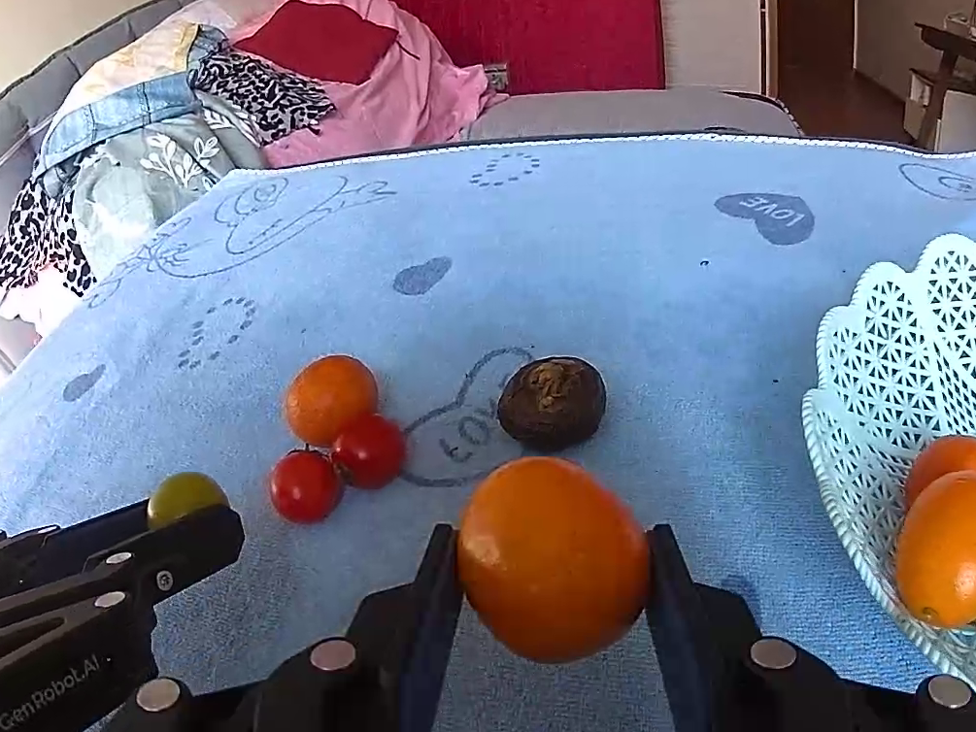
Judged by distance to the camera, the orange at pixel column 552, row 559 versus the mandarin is closer.
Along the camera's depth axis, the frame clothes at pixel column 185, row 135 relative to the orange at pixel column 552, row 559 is farther.
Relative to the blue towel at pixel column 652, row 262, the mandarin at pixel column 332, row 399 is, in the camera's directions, 14.1 centimeters to the left, 7.4 centimeters down and 9.5 centimeters back.
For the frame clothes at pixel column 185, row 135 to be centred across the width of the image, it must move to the right.
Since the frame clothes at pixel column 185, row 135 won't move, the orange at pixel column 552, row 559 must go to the left in the image to meet it.
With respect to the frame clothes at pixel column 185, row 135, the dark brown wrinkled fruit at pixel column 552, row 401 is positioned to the right in the frame.
